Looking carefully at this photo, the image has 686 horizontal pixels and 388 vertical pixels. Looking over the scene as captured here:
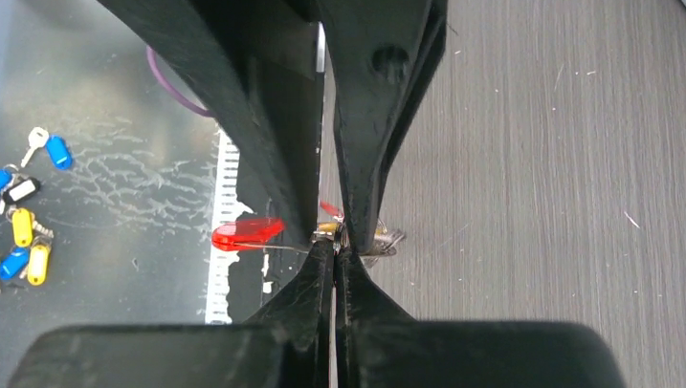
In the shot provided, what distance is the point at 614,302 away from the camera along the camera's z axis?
0.471 metres

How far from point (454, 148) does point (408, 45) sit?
0.448 m

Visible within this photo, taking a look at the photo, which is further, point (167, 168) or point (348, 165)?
point (167, 168)

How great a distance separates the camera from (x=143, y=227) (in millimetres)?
514

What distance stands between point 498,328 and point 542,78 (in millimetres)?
558

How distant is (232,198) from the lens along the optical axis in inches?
20.24

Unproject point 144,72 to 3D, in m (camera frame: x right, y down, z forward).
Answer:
(-0.262, -0.161, 0.548)

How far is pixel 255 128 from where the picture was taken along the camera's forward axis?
0.107 metres

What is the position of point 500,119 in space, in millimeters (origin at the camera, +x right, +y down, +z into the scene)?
(195, -91, 511)

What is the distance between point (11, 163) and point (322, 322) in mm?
629

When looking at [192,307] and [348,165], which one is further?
[192,307]

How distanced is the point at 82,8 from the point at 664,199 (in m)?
0.788

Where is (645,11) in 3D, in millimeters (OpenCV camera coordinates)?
(382, -230, 521)

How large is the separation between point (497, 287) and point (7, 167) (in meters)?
0.638

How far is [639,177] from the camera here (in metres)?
0.491

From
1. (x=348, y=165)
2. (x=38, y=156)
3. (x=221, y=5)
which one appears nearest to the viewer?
(x=221, y=5)

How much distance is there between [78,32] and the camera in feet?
1.847

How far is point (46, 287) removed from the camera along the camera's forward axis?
509mm

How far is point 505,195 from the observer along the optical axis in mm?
497

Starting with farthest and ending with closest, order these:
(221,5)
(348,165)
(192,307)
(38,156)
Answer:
(38,156), (192,307), (348,165), (221,5)

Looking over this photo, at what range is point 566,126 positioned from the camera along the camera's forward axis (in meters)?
0.505

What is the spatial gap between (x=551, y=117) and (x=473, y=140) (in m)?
0.101

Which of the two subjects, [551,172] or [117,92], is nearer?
[551,172]
